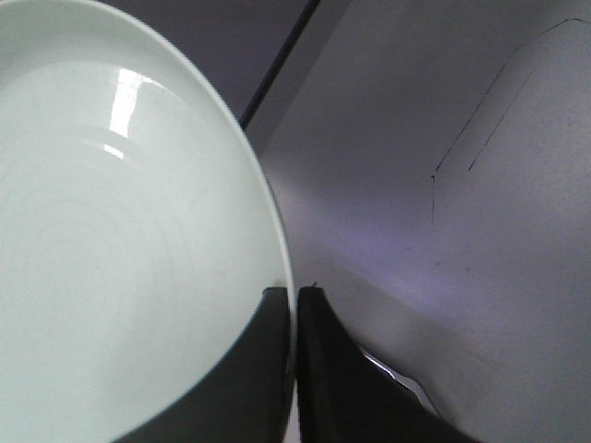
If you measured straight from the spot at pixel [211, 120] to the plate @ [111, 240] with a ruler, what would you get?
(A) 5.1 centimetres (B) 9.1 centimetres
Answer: A
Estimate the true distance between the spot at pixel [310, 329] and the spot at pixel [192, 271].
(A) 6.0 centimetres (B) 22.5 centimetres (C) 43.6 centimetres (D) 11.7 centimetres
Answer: A
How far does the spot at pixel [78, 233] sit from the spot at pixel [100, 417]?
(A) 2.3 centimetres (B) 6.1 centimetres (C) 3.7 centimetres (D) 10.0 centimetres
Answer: B
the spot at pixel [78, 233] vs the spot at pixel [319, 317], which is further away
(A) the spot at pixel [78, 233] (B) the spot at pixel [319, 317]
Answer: A
